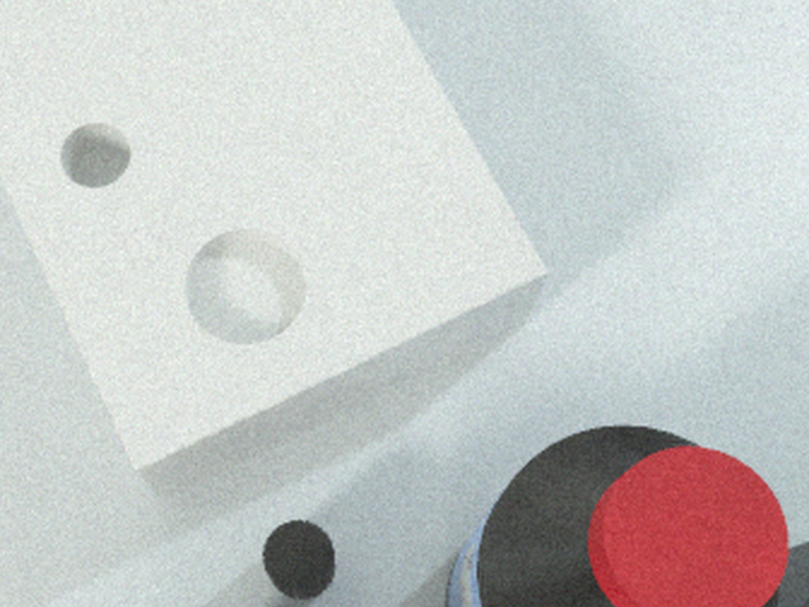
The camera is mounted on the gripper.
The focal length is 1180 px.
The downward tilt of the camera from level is 71°.
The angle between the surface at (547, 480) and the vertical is 29°.
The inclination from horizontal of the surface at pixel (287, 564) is 0°.
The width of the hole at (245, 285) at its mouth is 1.3 inches.
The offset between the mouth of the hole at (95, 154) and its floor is 0.6 inches.
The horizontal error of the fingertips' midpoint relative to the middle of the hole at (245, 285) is 5.0 inches.
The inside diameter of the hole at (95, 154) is 0.8 inches.
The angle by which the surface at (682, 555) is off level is 0°.
